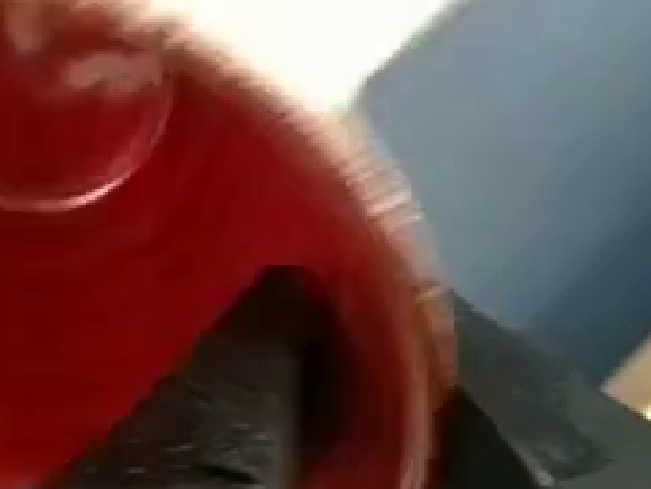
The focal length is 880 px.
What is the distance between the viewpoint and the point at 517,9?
177 mm

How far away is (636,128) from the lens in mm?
190

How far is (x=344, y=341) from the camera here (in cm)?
9.1

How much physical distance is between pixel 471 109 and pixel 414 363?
0.110 metres

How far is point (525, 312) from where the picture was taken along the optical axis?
20.2 centimetres

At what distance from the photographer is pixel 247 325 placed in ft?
0.288

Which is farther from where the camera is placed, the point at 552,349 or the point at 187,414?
the point at 552,349

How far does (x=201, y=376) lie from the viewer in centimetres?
7.7

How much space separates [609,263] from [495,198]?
0.032m

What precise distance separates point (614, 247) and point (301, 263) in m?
0.117

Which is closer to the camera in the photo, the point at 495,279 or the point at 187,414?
the point at 187,414

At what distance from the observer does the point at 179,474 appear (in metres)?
0.061

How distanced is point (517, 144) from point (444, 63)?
24 mm

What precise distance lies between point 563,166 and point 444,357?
0.120 m

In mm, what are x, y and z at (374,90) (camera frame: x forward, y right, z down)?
(178, 10, -31)

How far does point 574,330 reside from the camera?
0.673 feet

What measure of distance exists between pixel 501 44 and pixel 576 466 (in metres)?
0.130

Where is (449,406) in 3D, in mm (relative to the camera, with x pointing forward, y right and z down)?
(77, 10, 14)

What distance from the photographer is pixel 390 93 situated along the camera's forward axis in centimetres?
17.9

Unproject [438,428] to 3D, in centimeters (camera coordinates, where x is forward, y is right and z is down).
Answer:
(7.9, 1.0, 1.6)
